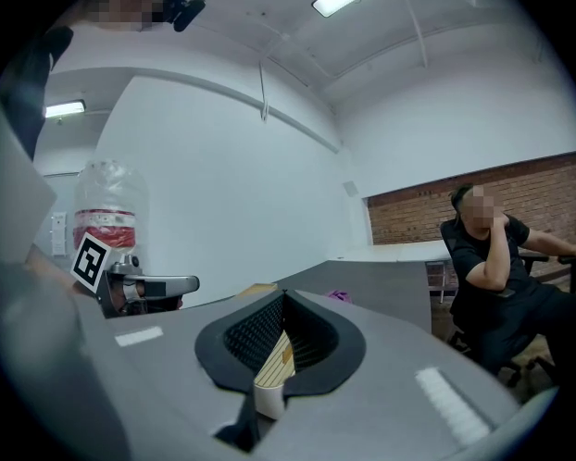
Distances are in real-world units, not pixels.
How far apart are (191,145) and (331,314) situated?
2.978 feet

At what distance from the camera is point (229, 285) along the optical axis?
26.63 inches

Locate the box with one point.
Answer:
(271, 364)

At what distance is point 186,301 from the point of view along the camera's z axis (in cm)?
52.7

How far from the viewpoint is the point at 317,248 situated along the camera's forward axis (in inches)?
46.74

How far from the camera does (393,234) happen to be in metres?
1.558

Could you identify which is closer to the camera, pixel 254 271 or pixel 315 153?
pixel 254 271

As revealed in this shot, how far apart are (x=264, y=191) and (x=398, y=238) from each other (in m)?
1.718

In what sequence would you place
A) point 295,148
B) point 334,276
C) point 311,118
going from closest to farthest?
1. point 334,276
2. point 295,148
3. point 311,118

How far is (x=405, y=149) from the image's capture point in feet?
4.016

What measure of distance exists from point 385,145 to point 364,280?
5.682ft

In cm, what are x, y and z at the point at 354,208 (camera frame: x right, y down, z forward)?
(87.8, -28.4, 173.8)

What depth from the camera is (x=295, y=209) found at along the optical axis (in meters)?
1.067

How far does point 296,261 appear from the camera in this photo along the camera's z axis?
3.322ft

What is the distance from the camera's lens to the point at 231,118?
2.500ft

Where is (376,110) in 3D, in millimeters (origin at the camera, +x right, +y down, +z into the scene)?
(1218, -1631, 1344)

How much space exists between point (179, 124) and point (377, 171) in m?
2.019

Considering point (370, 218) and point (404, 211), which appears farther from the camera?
point (370, 218)
